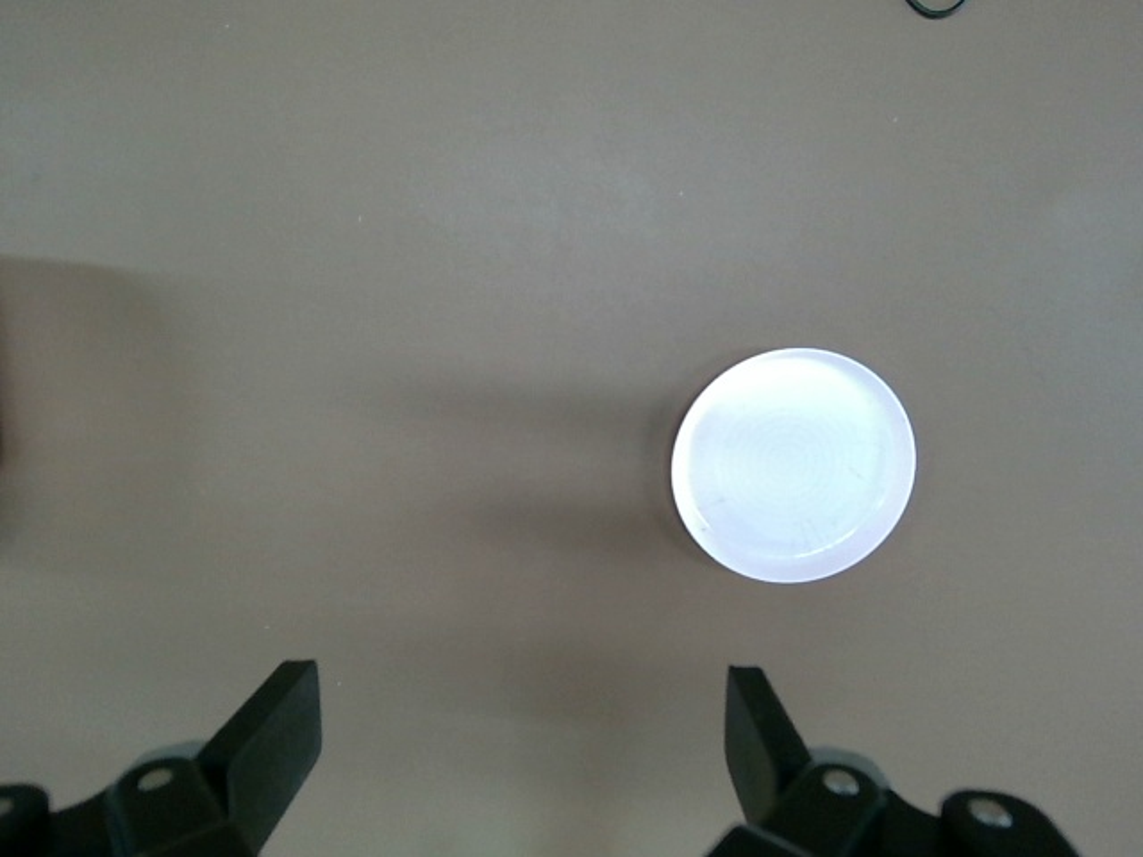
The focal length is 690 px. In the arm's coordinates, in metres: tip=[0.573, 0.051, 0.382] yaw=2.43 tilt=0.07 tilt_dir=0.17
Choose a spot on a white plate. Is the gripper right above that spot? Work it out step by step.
White plate: pixel (795, 450)
Going straight down, the gripper lands at: (578, 424)
Gap right in the picture ≈ 0.169 m
Gap up in the picture ≈ -0.020 m
Picture right, in the arm's axes = (cos(yaw), sin(yaw)) = (cos(2.43), sin(2.43)) = (-0.757, 0.653)
Picture up, in the arm's axes = (-sin(yaw), cos(yaw)) = (-0.653, -0.757)
Move = gap right × picture right + gap up × picture up = 0.169 × (-0.757, 0.653) + (-0.020) × (-0.653, -0.757) = (-0.115, 0.125) m
Goal = tip + move = (0.573, 0.051) + (-0.115, 0.125) = (0.458, 0.176) m
Length of the move = √((-0.115)² + 0.125²) = 0.170 m
Lined up (within 0.02 m)? 0.170 ≥ 0.02, so no
